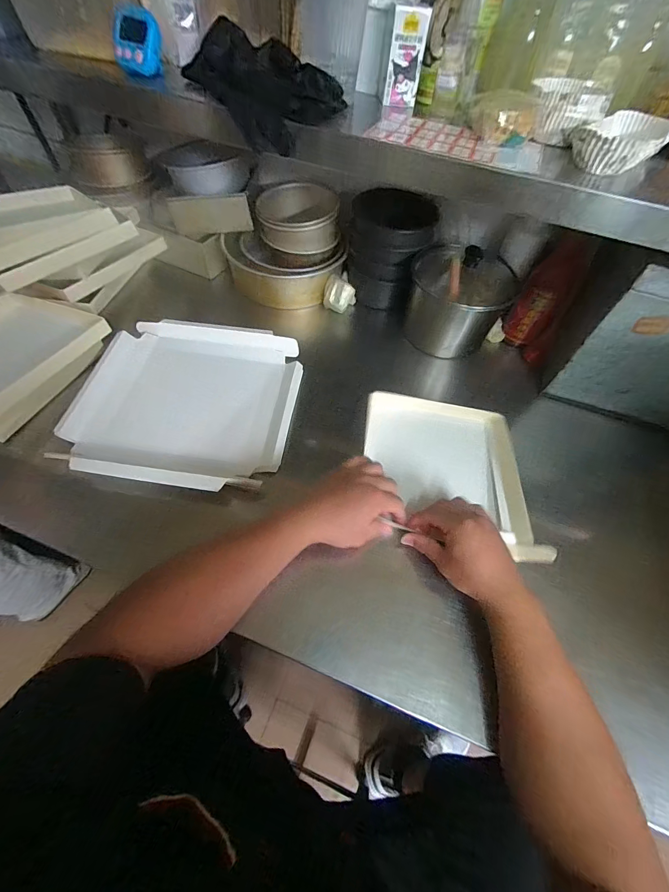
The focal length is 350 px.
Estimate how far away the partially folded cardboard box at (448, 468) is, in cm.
53.6
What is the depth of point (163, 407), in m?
0.55
